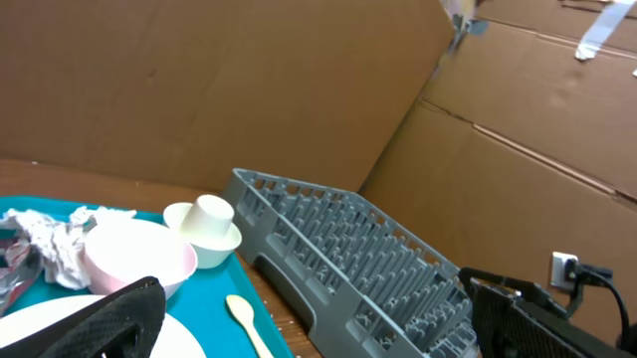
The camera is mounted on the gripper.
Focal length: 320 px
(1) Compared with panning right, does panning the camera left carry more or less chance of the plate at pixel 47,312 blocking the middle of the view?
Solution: More
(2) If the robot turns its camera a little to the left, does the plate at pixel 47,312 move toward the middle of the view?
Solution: Yes
